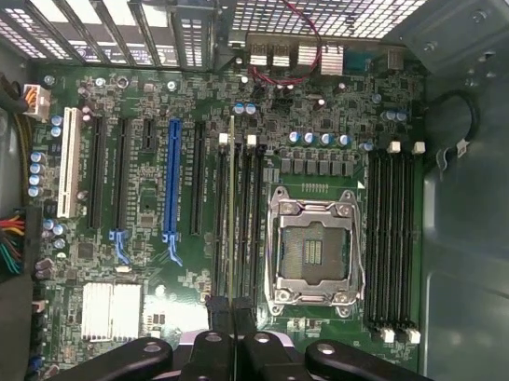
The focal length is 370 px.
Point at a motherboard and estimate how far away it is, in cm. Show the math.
Location: (186, 188)
Edge pixels: (44, 221), (421, 217)
Span in pixels = sqrt((421 - 44)^2 + (221 - 217)^2) = 377 px
True span: about 30.4 cm
Distance = focal length * true span / span in pixels = 370 * 30.4 / 377 = 29.8 cm
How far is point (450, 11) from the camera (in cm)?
20.5
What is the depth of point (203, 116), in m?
0.30
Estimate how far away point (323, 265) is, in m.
0.29
